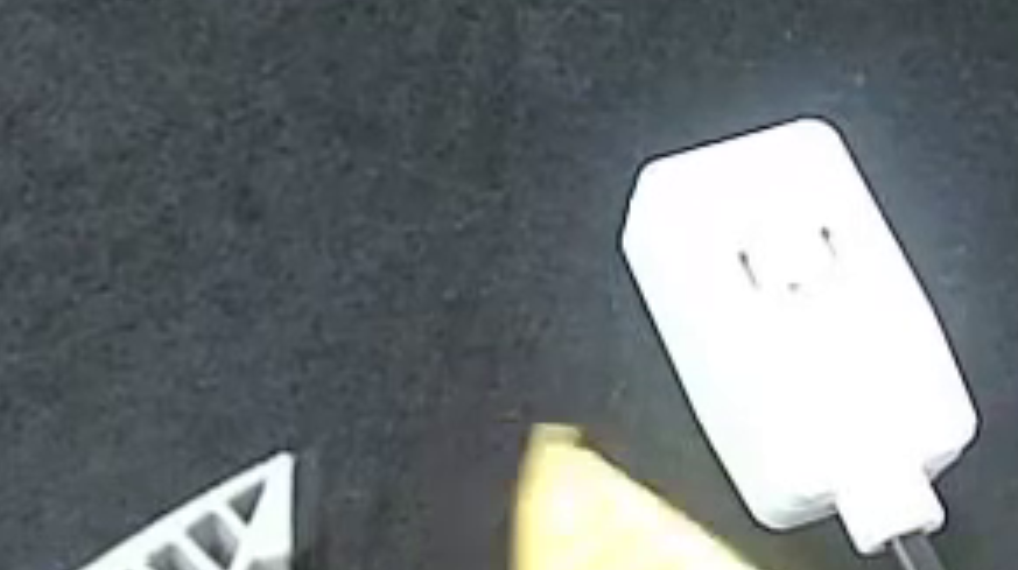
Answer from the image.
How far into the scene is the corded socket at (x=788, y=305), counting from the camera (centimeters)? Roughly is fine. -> 20
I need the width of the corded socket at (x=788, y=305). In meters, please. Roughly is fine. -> 0.03
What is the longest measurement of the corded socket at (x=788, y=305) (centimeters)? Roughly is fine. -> 6
